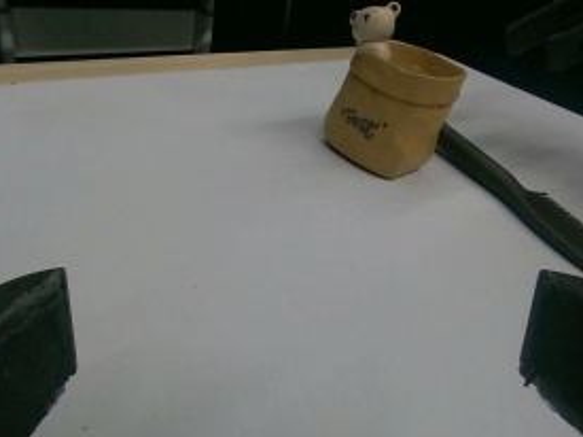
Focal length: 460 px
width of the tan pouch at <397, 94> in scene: 0.07 metres
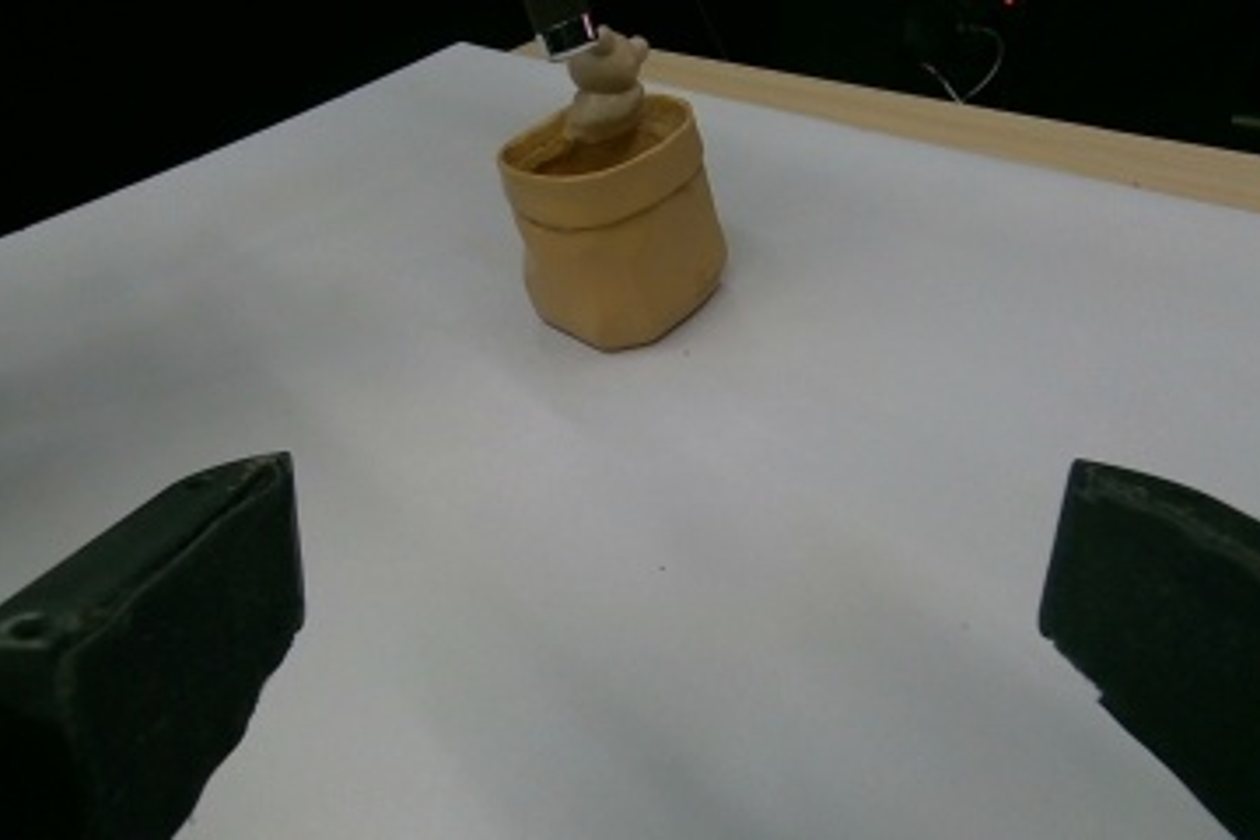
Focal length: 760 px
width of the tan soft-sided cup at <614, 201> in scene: 0.07 metres
